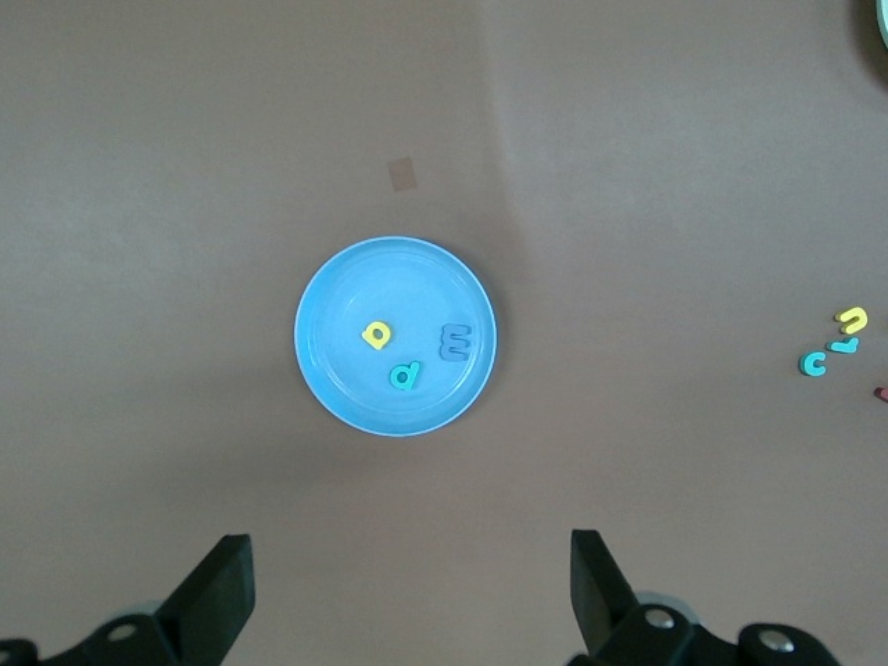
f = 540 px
the blue plate at (396, 325) left/right of gripper ... left
forward fingertip travel left to the blue plate at (396, 325) ... 15.1 inches
